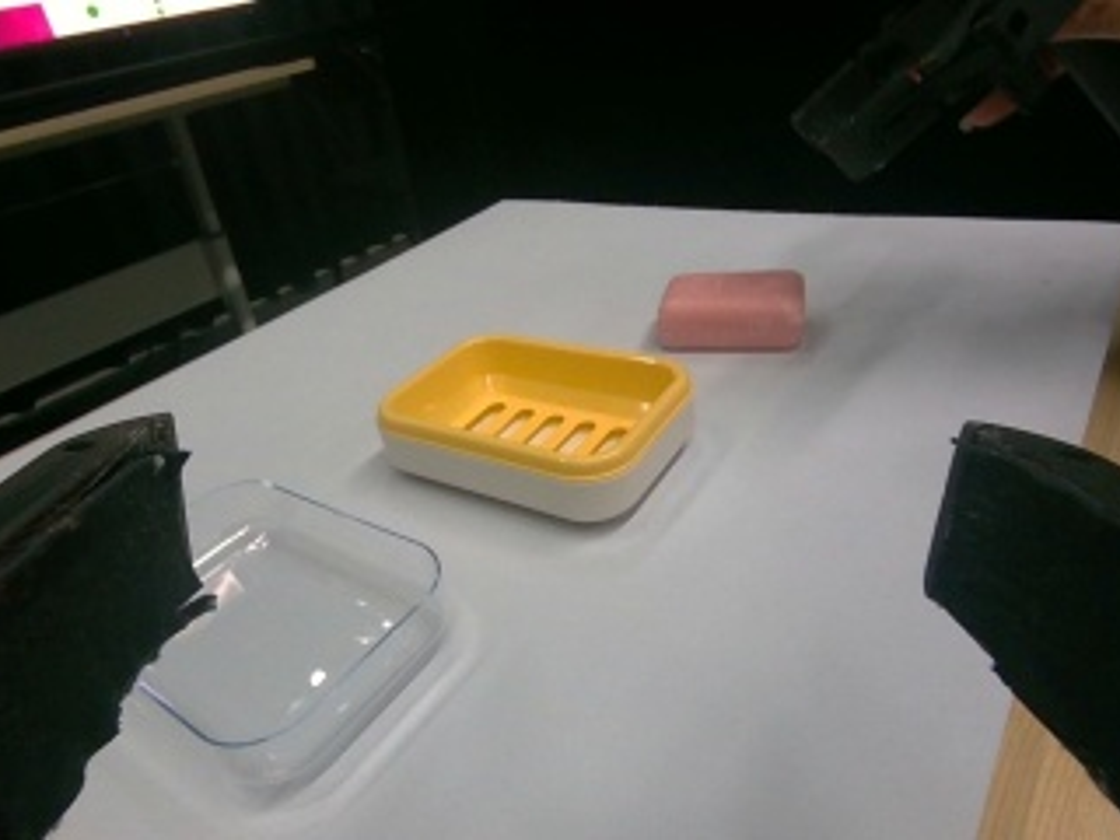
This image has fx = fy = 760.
With 12 o'clock as straight ahead, which is closer to the direction of the pink soap bar for a viewer in front of the camera looking back at it: 3 o'clock or 9 o'clock?
9 o'clock
Is it a mistake to think the pink soap bar is smaller in real life than the yellow soap dish at (544, 425)?
no
If every pixel's x were replaced by width minus x, which side would the pink soap bar land on, right or left?
left
Two boxes are each made to snugly fit one item, the pink soap bar or the yellow soap dish at (544, 425). Which box is made for the pink soap bar, the bigger box or the smaller box?
the smaller box
